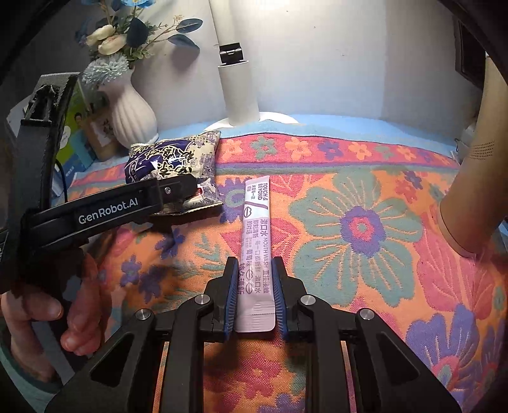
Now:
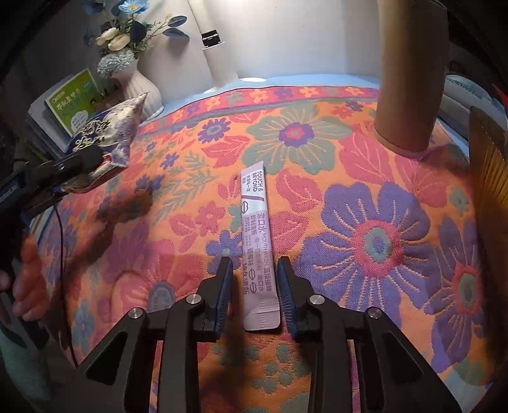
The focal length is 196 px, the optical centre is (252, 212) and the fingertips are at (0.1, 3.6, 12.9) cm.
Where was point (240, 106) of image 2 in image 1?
[272, 162]
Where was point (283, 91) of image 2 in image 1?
[329, 145]
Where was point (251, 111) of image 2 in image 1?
[290, 174]
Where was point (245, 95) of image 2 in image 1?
[279, 144]
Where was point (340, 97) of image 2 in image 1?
[396, 162]
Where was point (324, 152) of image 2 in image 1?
[401, 267]
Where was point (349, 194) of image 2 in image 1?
[428, 332]
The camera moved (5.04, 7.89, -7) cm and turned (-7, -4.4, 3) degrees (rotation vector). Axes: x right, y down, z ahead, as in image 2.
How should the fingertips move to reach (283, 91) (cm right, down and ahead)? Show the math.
In image 1: (329, 145)
Lens distortion: significant, but it mostly cancels in the depth
Corrected for the turn = (329, 145) rotated by (7, 4.4, -3) degrees = (347, 109)
Shift in x = 347 - 283 = 64 px
Pixels from centre = 347 - 252 = 95 px
Depth = (focal length * move right - pixels from centre * move ahead) / shift = (196 * 5.04 - 95 * (-7)) / 64 = (987.84 - (-665)) / 64 = 1652.84 / 64 = 25.8 cm
Right of the camera: about 4.7 cm
Down from the camera: about -18.7 cm
Offset = (right, down, depth) - fingertips = (4.7, -18.7, 25.8) - (0.1, 3.6, 12.9) = (4.6, -22.3, 12.9) cm
Between the fingers? no
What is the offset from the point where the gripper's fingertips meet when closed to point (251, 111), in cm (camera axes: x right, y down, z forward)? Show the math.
In image 1: (290, 174)
Lens distortion: small
Corrected for the turn = (290, 174) rotated by (7, 4.4, -3) degrees = (305, 145)
Shift in x = 305 - 251 = 54 px
Pixels from centre = 305 - 252 = 53 px
Depth = (focal length * move right - pixels from centre * move ahead) / shift = (196 * 5.04 - 53 * (-7)) / 54 = (987.84 - (-371)) / 54 = 1358.84 / 54 = 25.2 cm
Right of the camera: about -0.1 cm
Down from the camera: about -14.2 cm
Offset = (right, down, depth) - fingertips = (-0.1, -14.2, 25.2) - (0.1, 3.6, 12.9) = (-0.2, -17.8, 12.3) cm
Between the fingers? no
